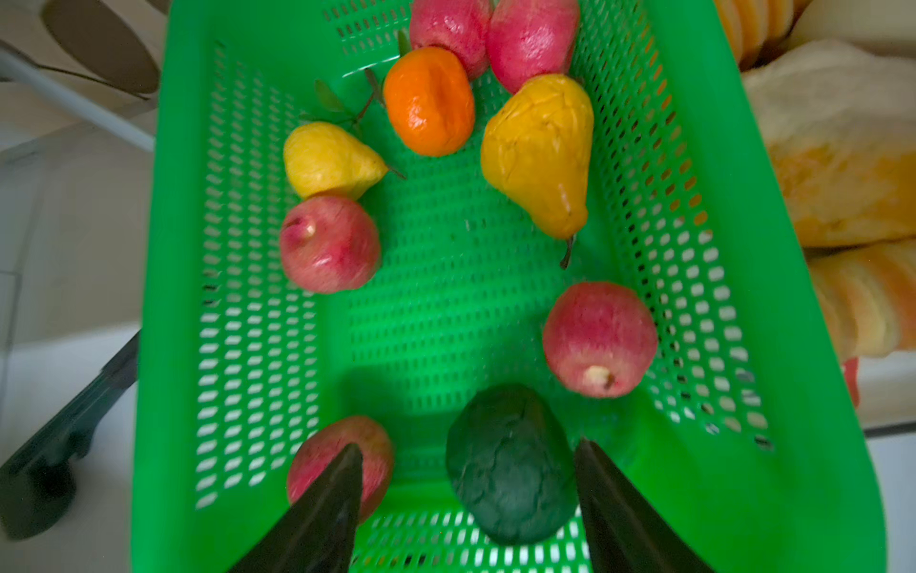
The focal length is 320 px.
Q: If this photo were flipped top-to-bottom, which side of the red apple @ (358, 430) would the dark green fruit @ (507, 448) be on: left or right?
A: right
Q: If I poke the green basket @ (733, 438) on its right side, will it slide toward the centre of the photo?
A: yes
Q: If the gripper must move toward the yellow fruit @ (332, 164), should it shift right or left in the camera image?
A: left
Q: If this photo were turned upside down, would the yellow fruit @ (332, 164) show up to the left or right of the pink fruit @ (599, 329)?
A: right
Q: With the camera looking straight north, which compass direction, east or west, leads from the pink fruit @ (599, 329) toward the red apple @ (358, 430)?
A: west
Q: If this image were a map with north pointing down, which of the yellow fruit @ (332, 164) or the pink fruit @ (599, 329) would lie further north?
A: the pink fruit
